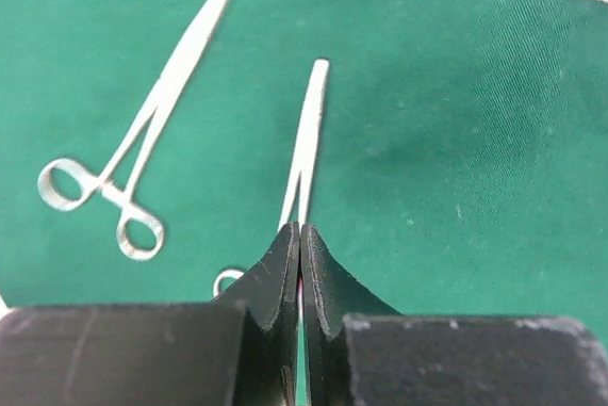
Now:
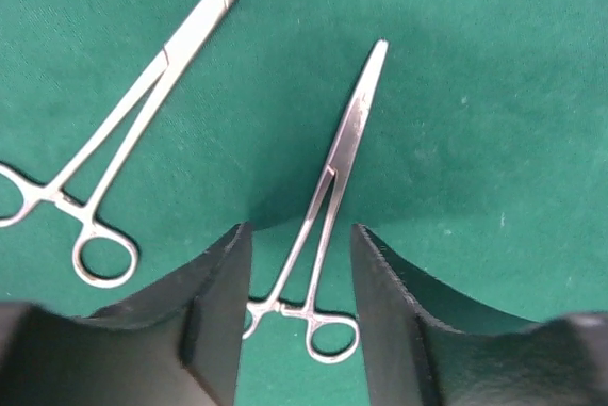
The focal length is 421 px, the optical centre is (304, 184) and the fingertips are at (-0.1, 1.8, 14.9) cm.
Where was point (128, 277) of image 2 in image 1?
[157, 250]
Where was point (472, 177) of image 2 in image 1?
[422, 171]
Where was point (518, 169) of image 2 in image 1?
[464, 165]
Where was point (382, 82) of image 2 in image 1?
[331, 92]
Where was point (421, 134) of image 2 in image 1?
[370, 134]
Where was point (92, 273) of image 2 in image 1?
[133, 245]
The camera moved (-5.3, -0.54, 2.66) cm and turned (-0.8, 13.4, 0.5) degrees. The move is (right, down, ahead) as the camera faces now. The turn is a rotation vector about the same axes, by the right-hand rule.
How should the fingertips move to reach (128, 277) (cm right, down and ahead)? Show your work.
Match in image 1: (157, 250)
Lens distortion: small
Corrected for the turn = (157, 250) rotated by (0.8, -13.4, -0.5) degrees = (35, 253)
Shift in x = 35 - 128 = -93 px
Pixels from centre = 35 - 304 = -269 px
Depth = (focal length × move right - pixels from centre × move ahead) / shift = (421 × (-5.3) - (-269) × 2.66) / (-93) = (-2231.3 - (-715.54)) / (-93) = -1515.76 / (-93) = 16.3 cm
Right of the camera = (x - centre x) × depth / focal length = (128 - 304) × 16.3 / 421 = -6.8 cm
Down from the camera = (y - centre y) × depth / focal length = (277 - 184) × 16.3 / 421 = 3.6 cm
Offset = (right, down, depth) - fingertips = (-6.8, 3.6, 16.3) - (-0.1, 1.8, 14.9) = (-6.7, 1.8, 1.4) cm
Is that point where the fingertips would close? no
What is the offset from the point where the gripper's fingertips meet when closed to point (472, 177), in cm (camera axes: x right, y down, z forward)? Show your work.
Match in image 1: (422, 171)
Lens distortion: small
Corrected for the turn = (422, 171) rotated by (0.8, -13.4, -0.5) degrees = (320, 165)
Shift in x = 320 - 472 = -152 px
Pixels from centre = 320 - 304 = 16 px
Depth = (focal length × move right - pixels from centre × move ahead) / shift = (421 × (-5.3) - 16 × 2.66) / (-152) = (-2231.3 - 42.56) / (-152) = -2273.86 / (-152) = 15.0 cm
Right of the camera = (x - centre x) × depth / focal length = (472 - 304) × 15.0 / 421 = 6.0 cm
Down from the camera = (y - centre y) × depth / focal length = (177 - 184) × 15.0 / 421 = -0.2 cm
Offset = (right, down, depth) - fingertips = (6.0, -0.2, 15.0) - (-0.1, 1.8, 14.9) = (6.1, -2.0, 0.1) cm
Is that point where the fingertips would close? no
